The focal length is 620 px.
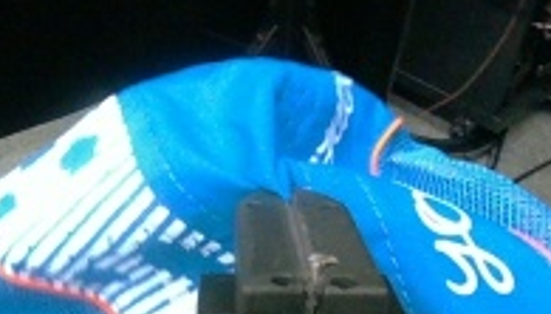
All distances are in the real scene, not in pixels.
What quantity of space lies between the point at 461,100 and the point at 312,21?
1.393ft

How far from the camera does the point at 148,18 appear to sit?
4.305 feet

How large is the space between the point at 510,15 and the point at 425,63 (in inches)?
9.87

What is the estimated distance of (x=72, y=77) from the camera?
1274mm

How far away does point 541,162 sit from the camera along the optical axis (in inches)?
65.09

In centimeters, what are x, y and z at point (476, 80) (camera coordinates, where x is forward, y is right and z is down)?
(150.3, 46.6, -17.5)

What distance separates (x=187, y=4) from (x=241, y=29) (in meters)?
0.180

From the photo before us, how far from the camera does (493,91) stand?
153.7 centimetres

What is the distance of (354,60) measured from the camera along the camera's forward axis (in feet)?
5.177

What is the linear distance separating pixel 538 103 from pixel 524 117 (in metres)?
0.078

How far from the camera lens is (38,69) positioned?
1214mm

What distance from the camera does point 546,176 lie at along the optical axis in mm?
1604

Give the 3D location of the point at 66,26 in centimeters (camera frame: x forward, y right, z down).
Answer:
(120.1, -41.1, -25.4)

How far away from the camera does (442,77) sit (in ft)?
5.135

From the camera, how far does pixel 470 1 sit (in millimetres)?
1424

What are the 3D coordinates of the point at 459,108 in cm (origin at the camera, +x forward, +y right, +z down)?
(162.3, 46.3, -11.8)
